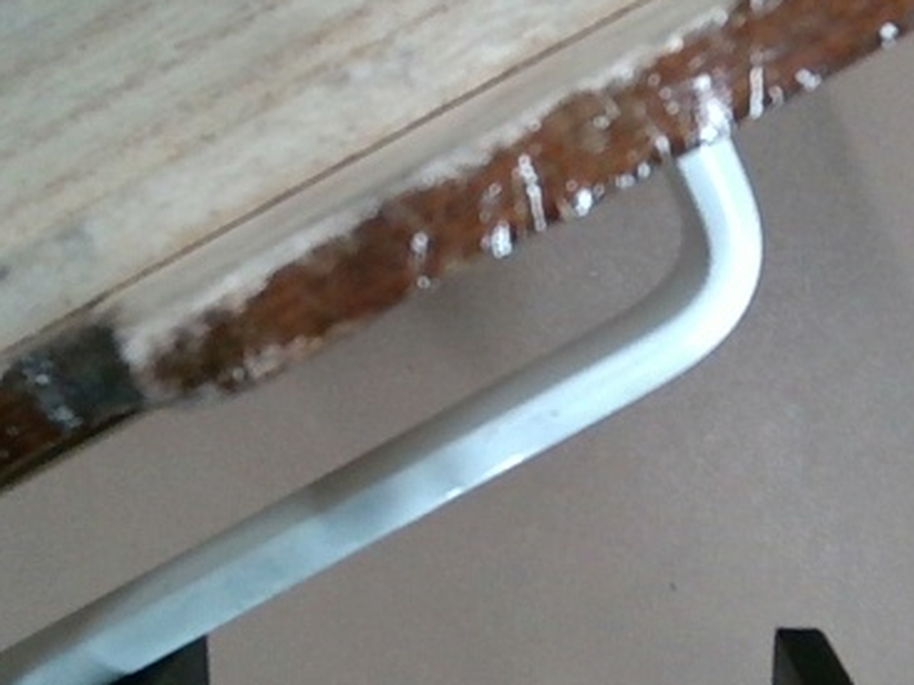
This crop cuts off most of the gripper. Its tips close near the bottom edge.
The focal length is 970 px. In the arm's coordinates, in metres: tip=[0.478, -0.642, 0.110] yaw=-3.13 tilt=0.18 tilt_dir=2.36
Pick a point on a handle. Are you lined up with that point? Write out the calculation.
Handle: pixel (495, 430)
Going straight down, the gripper lands at: (461, 443)
Offset right in the picture ≈ 0.002 m
Offset up in the picture ≈ 0.053 m
Picture right, in the arm's axes = (cos(yaw), sin(yaw)) = (cos(-3.13), sin(-3.13)) = (-1.000, -0.012)
Picture up, in the arm's axes = (-sin(yaw), cos(yaw)) = (0.012, -1.000)
Move = offset right × picture right + offset up × picture up = 0.002 × (-1.000, -0.012) + 0.053 × (0.012, -1.000) = (-0.001, -0.053) m
New position = tip + move = (0.478, -0.642) + (-0.001, -0.053) = (0.477, -0.695) m
Distance to move = √((-0.001)² + (-0.053)²) = 0.053 m
Lined up (within 0.02 m)? 0.053 ≥ 0.02, so no
